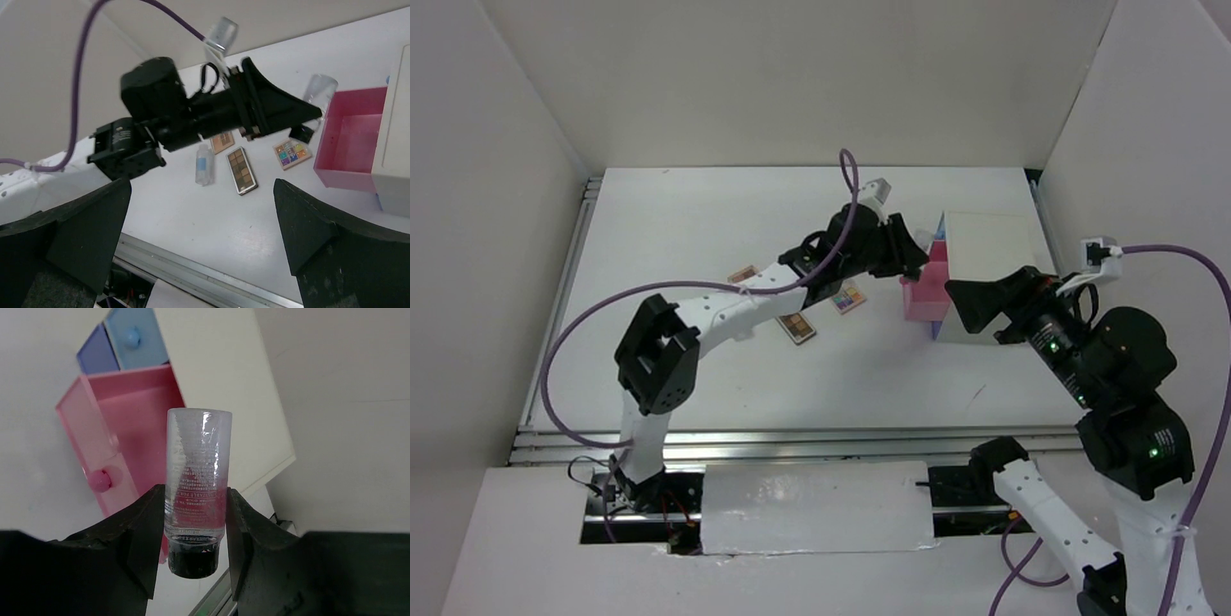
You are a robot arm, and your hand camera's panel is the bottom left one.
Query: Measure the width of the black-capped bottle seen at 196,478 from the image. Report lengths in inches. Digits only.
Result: 1.2
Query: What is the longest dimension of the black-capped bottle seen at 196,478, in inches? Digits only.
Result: 3.2
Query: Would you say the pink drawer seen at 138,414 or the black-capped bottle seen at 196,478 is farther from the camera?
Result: pink drawer
